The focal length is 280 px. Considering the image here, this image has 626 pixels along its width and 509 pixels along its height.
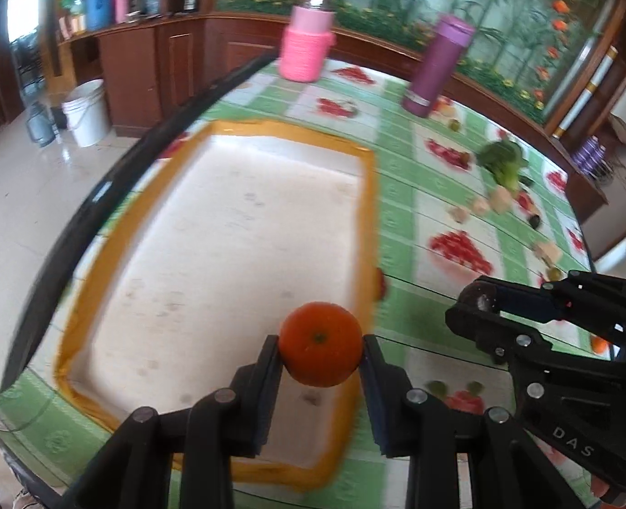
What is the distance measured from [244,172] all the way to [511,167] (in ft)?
1.40

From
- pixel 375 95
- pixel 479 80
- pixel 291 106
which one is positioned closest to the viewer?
pixel 291 106

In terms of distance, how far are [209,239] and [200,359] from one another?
0.10m

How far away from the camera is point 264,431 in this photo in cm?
7.0

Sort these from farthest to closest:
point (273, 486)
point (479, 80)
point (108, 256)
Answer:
point (479, 80)
point (108, 256)
point (273, 486)

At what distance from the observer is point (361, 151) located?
10.69 inches

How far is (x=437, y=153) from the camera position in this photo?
39.5cm

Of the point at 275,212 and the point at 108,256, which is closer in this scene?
the point at 108,256

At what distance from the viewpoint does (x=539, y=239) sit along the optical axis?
1.161 ft

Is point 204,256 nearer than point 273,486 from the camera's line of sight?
No

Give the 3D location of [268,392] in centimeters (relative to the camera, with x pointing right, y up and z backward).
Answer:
(-1.5, -4.7, -8.5)

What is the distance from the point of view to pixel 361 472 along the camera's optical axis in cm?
14.8

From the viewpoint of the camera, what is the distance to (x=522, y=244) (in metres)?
0.33

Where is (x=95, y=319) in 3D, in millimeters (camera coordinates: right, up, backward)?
(-164, -46, -157)

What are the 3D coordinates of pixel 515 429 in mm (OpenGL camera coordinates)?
(58, -49, -51)

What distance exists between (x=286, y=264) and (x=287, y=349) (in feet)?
0.43

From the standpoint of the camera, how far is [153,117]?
121.8 cm

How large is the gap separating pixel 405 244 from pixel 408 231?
20mm

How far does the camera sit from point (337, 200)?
0.28 meters

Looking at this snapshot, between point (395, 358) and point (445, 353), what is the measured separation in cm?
5.1

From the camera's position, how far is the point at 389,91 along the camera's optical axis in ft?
1.64

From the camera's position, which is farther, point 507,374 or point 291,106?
point 291,106

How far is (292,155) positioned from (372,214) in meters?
0.13
